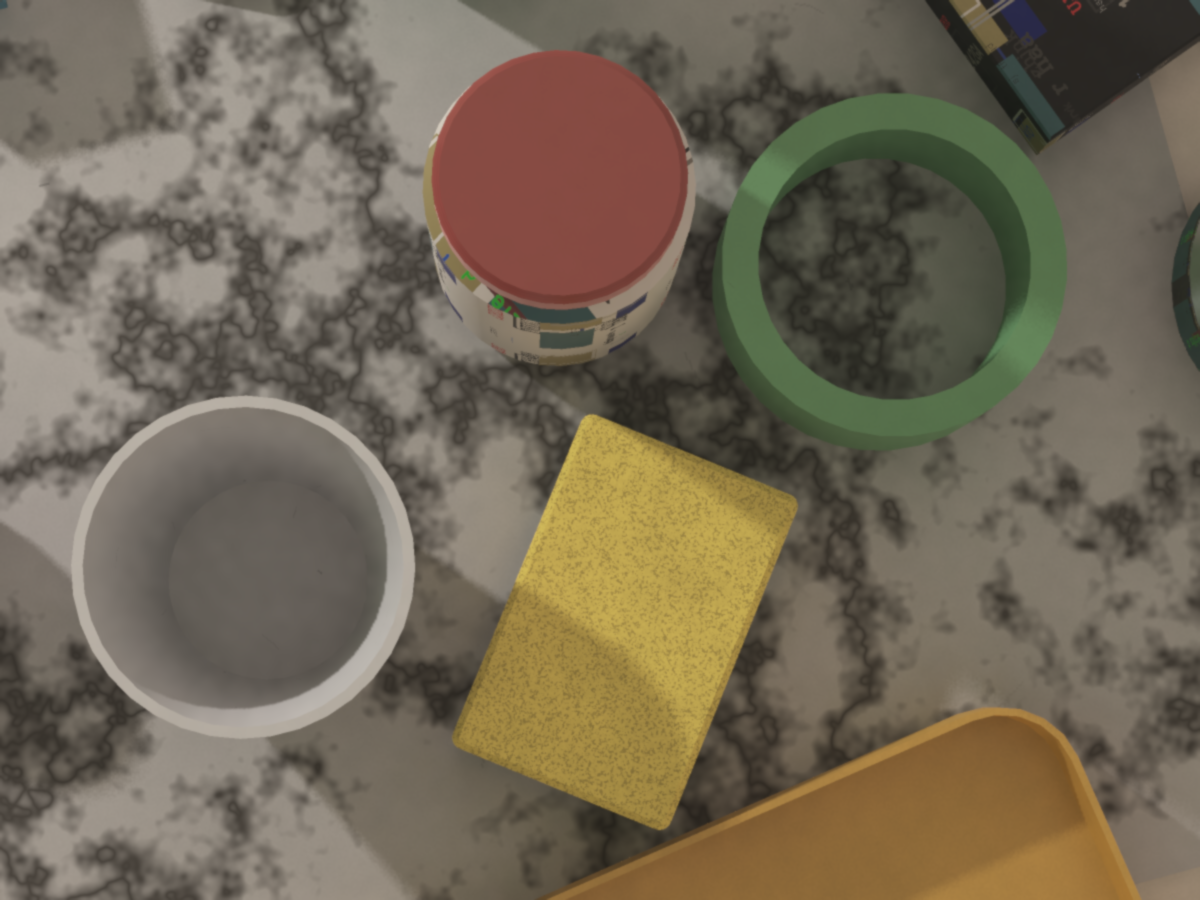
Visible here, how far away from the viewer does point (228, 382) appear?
952 mm

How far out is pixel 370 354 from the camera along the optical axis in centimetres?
95.3

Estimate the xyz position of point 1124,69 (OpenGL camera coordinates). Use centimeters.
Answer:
(15.0, 10.9, -93.8)

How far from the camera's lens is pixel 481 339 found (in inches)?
37.21

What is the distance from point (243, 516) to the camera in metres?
0.94

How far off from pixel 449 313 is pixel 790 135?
0.381 feet

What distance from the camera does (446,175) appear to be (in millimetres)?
830

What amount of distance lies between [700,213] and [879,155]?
0.180 ft

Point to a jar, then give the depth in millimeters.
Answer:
[558, 206], 830 millimeters

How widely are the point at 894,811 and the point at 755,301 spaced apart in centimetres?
15.5

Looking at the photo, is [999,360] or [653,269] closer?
[653,269]

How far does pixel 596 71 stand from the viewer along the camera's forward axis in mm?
833

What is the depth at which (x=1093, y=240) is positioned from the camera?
0.96 metres

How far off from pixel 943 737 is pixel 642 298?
175mm

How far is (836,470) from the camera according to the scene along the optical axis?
0.95 meters

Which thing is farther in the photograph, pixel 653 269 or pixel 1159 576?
pixel 1159 576

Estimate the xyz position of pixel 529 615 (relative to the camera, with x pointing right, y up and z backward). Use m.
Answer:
(-0.020, -0.046, -0.912)
